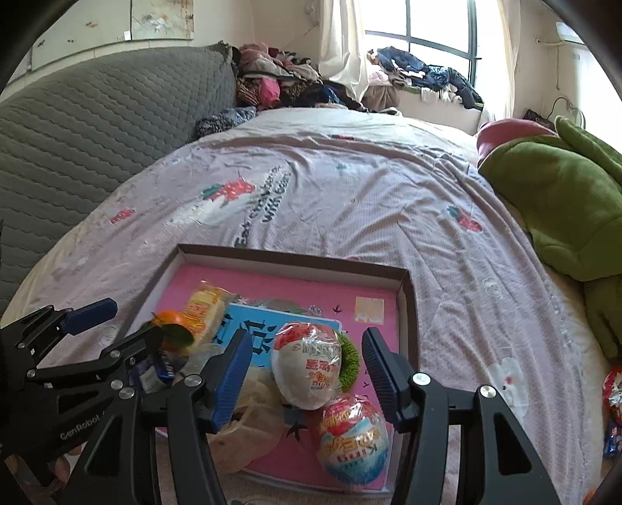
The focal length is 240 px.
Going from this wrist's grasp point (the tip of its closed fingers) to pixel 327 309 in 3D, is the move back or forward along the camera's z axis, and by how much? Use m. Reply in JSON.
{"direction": "forward", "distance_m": 0.120}

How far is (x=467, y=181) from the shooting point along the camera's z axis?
16.60 inches

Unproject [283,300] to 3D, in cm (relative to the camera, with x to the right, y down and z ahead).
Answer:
(-2.8, 3.1, 25.8)

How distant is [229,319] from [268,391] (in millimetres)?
116

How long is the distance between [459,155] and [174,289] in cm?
87.7

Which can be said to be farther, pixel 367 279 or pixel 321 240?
pixel 321 240

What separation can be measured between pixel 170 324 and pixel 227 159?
51.7 centimetres

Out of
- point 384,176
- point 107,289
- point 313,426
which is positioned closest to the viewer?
point 313,426

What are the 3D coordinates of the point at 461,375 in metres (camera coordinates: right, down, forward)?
(0.150, 0.102, 0.184)

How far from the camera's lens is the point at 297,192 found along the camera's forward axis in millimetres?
412

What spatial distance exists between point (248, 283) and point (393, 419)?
0.766 ft

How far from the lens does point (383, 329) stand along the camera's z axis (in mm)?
227

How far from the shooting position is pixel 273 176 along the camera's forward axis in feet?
1.505

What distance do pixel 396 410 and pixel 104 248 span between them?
1.678 feet

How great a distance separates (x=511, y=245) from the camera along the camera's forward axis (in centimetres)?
29.3

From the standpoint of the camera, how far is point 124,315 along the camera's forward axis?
240 mm

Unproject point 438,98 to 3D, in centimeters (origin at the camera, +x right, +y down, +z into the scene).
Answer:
(131.4, -175.5, 167.7)

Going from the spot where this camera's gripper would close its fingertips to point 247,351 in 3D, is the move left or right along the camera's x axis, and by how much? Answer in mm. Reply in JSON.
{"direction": "left", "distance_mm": 31}

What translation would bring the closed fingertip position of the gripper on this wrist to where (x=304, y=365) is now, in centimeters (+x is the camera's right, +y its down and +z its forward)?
(-0.4, 2.4, 1.7)

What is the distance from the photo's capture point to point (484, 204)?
36.6 cm

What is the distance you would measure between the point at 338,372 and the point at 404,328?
98mm

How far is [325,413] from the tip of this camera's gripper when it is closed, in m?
0.060

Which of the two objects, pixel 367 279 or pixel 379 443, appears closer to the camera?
pixel 379 443

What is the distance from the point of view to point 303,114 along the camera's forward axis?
1061 millimetres

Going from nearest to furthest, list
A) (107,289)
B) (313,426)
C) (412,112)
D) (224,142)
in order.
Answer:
(313,426)
(107,289)
(224,142)
(412,112)

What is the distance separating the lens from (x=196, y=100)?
87.2cm

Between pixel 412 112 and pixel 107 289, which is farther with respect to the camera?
pixel 412 112
